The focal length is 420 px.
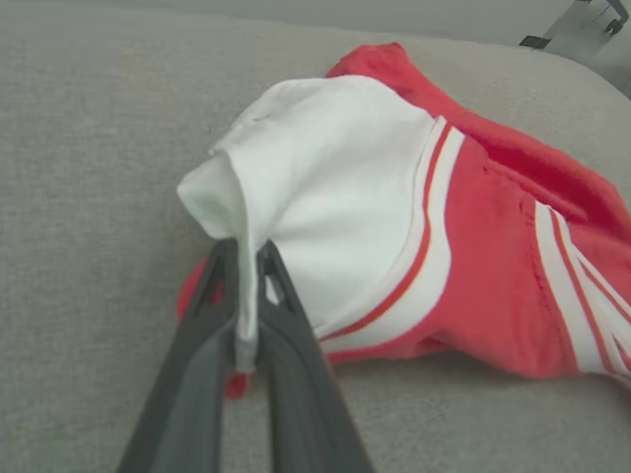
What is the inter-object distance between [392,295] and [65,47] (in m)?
0.234

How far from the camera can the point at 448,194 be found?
19.6 centimetres

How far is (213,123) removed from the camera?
0.773 feet

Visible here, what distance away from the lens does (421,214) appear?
0.548 feet

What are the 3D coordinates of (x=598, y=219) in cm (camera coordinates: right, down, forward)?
(18.3, -1.2, 31.2)

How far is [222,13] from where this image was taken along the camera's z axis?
1.762ft

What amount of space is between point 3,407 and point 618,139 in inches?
21.74

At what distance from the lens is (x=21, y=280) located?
14.5 cm

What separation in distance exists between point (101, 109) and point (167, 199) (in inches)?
2.71

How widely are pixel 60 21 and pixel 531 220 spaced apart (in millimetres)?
305

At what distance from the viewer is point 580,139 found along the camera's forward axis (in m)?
0.426

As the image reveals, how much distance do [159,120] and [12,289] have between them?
4.73 inches

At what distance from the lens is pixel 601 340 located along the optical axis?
9.05 inches

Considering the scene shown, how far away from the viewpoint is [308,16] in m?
0.592

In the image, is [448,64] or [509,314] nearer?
[509,314]

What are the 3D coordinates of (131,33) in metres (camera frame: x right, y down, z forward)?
(-0.122, -0.138, 0.261)

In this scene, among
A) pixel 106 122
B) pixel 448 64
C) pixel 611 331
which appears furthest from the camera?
pixel 448 64

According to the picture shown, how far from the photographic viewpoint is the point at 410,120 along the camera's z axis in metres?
0.185

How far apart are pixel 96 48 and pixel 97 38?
13 millimetres

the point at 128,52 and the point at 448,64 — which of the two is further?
the point at 448,64

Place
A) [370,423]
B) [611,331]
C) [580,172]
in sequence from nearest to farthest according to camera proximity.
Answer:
[370,423], [611,331], [580,172]

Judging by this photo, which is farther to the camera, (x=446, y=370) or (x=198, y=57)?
(x=198, y=57)

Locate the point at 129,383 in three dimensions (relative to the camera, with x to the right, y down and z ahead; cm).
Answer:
(-6.8, 5.5, 14.6)
